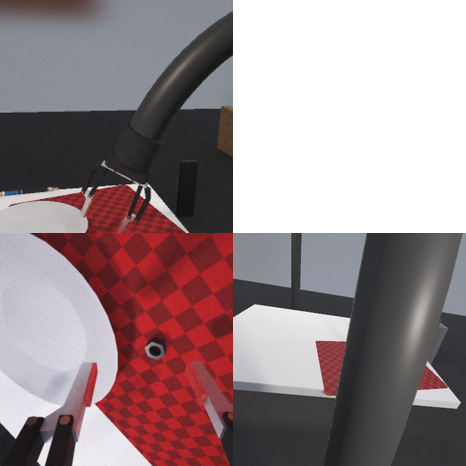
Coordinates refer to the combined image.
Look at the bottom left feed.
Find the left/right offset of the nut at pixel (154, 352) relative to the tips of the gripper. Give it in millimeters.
14mm to the right
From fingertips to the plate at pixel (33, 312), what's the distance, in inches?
roughly 5.3in
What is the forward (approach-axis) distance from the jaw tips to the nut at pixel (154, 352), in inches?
roughly 1.2in
